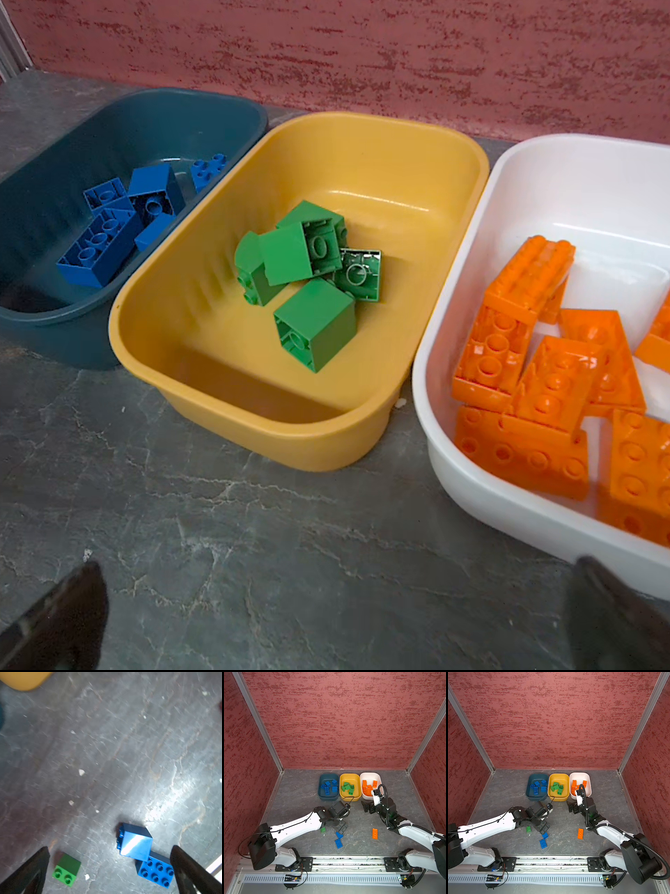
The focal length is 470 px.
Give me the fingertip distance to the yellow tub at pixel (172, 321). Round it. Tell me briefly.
Roughly 23 cm.

